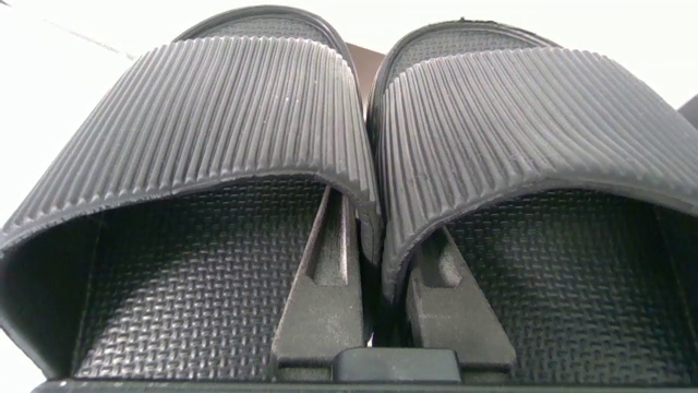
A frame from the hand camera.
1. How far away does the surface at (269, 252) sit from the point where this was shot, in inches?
5.7in
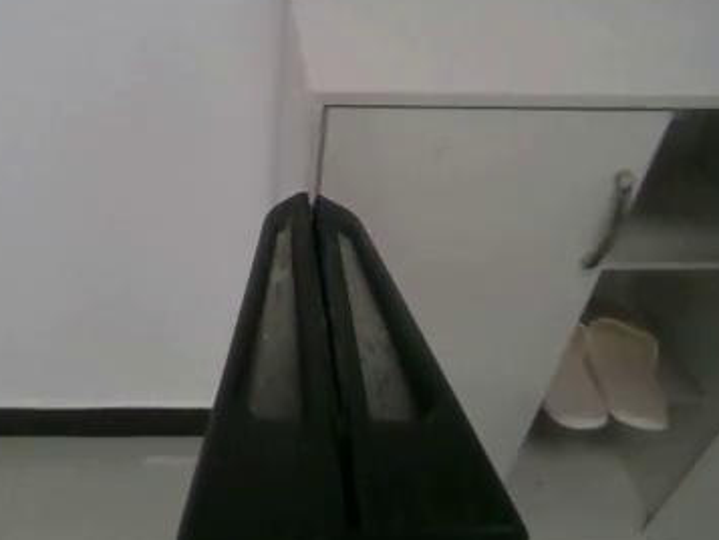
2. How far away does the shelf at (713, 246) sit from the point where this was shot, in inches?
26.2in
